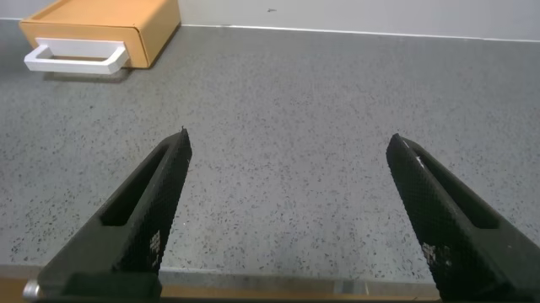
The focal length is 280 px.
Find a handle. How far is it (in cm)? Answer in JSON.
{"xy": [94, 49], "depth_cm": 46.2}
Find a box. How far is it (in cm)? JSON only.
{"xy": [137, 22], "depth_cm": 45.2}
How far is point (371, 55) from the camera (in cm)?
54.5
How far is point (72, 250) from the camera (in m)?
0.07
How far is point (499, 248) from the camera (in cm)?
6.8
